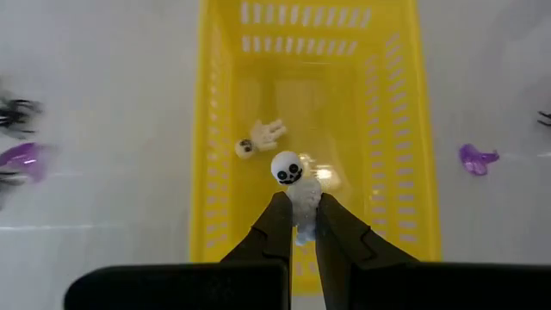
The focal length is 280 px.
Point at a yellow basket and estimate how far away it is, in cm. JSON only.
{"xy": [311, 63], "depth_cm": 19.1}
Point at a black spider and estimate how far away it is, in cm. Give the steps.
Pixel: (20, 110)
Endpoints: (19, 138), (21, 99)
Size in pixels = √((21 - 19)² + (138 - 99)²) = 39 px
True size ≈ 2.5 cm
Depth = focal length × true size / size in pixels = 280 × 2.5 / 39 = 17.9 cm
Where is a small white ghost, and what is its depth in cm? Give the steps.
Pixel: (303, 192)
Endpoints: (286, 151), (315, 234)
Size in pixels = √((315 - 286)² + (234 - 151)²) = 88 px
True size ≈ 3.2 cm
Depth = focal length × true size / size in pixels = 280 × 3.2 / 88 = 10.2 cm
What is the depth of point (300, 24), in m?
0.165
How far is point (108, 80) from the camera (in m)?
0.184
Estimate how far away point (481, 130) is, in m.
0.199
